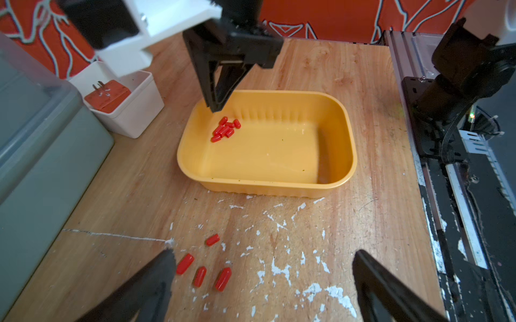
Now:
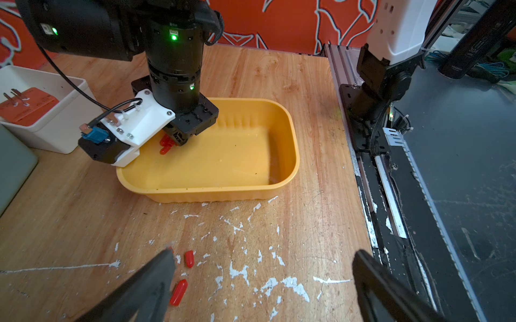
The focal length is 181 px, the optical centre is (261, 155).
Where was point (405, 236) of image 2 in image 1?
[485, 266]
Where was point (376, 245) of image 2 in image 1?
[443, 270]
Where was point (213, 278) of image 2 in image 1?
[255, 271]
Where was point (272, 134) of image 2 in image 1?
[322, 130]
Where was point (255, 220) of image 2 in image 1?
[300, 220]
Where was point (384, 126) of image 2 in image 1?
[461, 129]
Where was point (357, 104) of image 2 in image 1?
[426, 101]
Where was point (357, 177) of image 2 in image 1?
[421, 187]
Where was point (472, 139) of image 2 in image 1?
out of view
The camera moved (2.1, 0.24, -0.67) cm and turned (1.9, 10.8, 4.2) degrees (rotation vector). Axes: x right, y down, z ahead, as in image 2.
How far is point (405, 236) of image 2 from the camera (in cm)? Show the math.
In image 1: (485, 266)
Lens distortion: small, but non-square pixels can throw off triangulation
Estimated depth ≈ 27.8 cm
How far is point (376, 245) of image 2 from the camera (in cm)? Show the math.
In image 1: (443, 270)
Lens distortion: small, but non-square pixels can throw off triangulation
Estimated depth ≈ 26.7 cm
